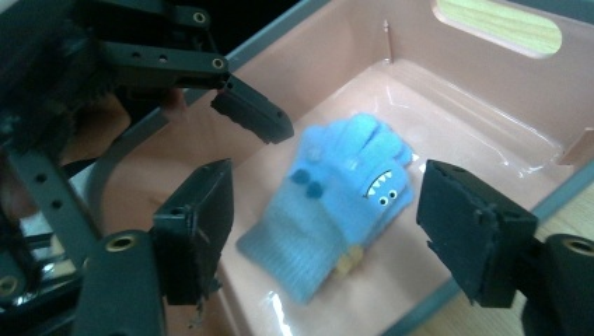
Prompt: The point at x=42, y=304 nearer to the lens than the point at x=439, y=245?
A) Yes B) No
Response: A)

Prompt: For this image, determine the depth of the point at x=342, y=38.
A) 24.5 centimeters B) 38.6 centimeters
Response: A)

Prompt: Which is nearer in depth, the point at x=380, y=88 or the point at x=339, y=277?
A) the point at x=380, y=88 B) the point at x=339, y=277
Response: B)

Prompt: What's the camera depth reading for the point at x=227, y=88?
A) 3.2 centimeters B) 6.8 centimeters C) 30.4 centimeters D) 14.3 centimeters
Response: D)

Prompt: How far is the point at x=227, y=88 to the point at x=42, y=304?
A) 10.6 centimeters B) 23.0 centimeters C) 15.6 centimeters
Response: A)

